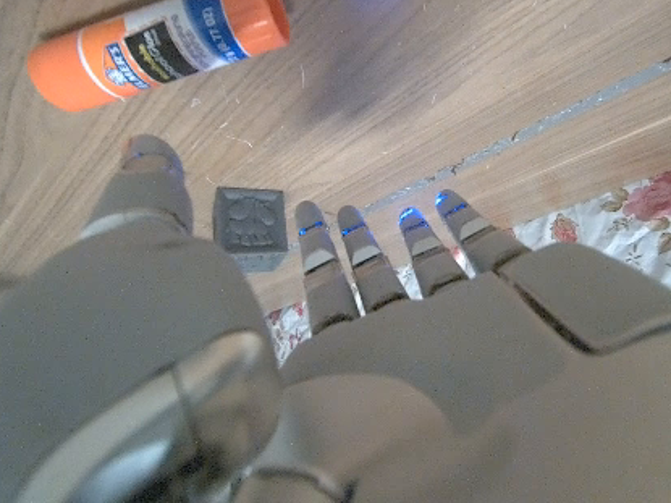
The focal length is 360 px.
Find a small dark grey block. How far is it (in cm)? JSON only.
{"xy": [253, 225], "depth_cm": 29.4}
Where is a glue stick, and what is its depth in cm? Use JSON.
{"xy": [162, 39], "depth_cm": 13.9}
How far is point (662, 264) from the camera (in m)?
0.424
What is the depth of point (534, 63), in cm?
22.5
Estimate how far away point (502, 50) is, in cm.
21.0
